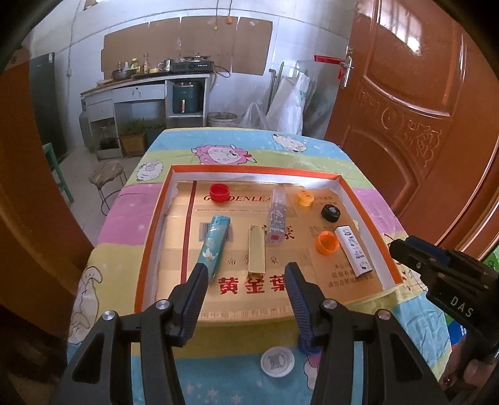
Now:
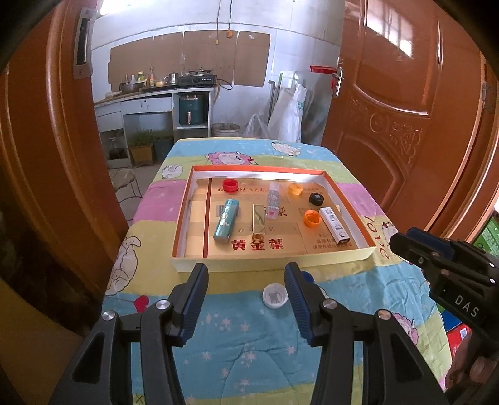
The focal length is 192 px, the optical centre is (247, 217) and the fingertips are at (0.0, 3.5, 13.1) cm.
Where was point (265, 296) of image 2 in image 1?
[264, 362]
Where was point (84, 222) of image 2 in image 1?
[23, 251]
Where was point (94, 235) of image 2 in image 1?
[38, 266]
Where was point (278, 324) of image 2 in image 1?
[280, 396]
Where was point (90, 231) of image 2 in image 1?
[33, 262]
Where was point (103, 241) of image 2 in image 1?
[52, 274]
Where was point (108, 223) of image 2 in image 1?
[58, 247]
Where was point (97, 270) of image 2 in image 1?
[54, 314]
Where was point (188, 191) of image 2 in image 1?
[163, 201]
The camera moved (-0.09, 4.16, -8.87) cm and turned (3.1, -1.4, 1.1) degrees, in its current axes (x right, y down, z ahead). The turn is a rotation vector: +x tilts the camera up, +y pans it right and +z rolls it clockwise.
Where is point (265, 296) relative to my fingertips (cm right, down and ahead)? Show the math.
In image 1: (264, 362)
Lens distortion: too large to triangulate
Depth by eye ≈ 21.1 cm
Right of the camera ≈ 2.1 cm
Down from the camera ≈ 9.3 cm
From the fingertips = (right, down, depth) - fingertips = (2.1, 9.3, 21.1) - (0.0, 3.5, 13.1) = (2.1, 5.8, 8.0) cm
Between the fingers? no
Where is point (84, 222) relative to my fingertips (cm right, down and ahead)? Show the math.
In image 1: (23, 251)
Lens distortion: too large to triangulate
Depth by eye ≈ 17.0 cm
Right of the camera ≈ -19.8 cm
Down from the camera ≈ 0.6 cm
From the fingertips = (right, down, depth) - fingertips = (-19.8, 0.6, 17.0) - (0.0, 3.5, 13.1) = (-19.8, -2.9, 3.9) cm
Between the fingers? no
